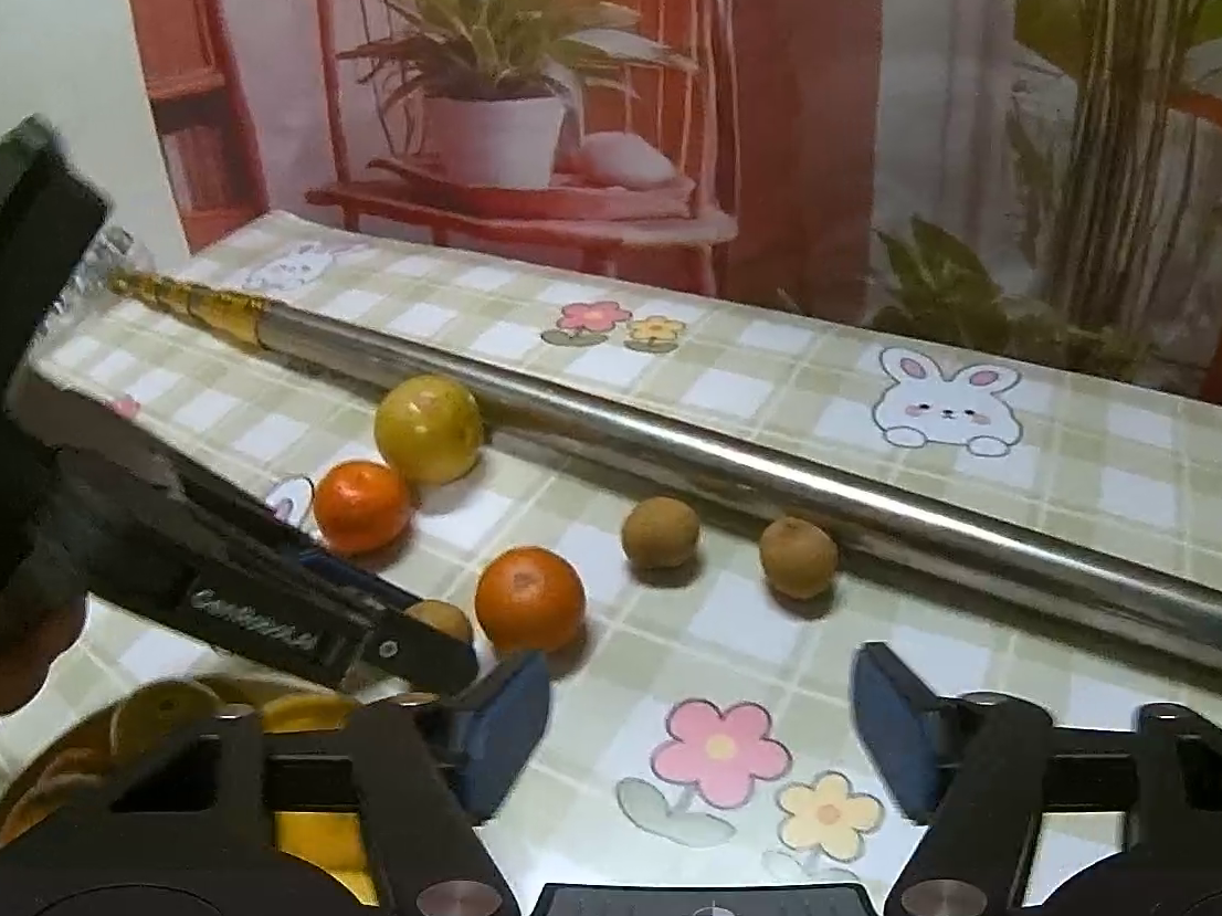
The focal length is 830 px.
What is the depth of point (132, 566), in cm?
15.2
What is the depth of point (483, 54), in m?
0.647
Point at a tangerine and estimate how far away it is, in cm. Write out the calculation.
Pixel: (529, 603)
Endpoints: (474, 601), (585, 601)
Size in the image = 585 - 474 = 111 px
Actual size: about 3.9 cm
Depth = focal length * actual size / size in the image = 830 * 3.9 / 111 = 29.2 cm
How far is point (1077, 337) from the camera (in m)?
0.623
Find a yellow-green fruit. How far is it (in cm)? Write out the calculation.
Pixel: (424, 424)
Endpoints: (411, 379), (445, 482)
Size in the image = sqrt((445 - 411)^2 + (482 - 379)^2) = 108 px
Actual size: about 4.8 cm
Depth = focal length * actual size / size in the image = 830 * 4.8 / 108 = 36.9 cm
